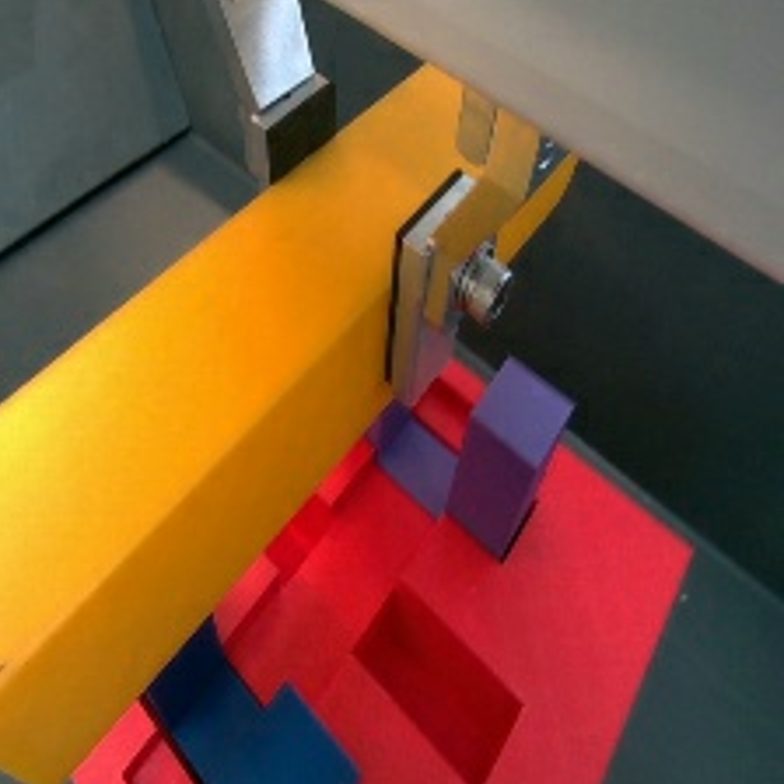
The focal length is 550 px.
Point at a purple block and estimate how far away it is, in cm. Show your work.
Pixel: (519, 425)
Edges: (465, 440), (542, 473)
Size in the image = sqrt((542 - 465)^2 + (473 - 440)^2) = 84 px
True size ≈ 3.2 cm
Distance = focal length * true size / size in the image = 550 * 3.2 / 84 = 21.0 cm
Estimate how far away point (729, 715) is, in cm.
26.8
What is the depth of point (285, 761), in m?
0.155
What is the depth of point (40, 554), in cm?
8.3
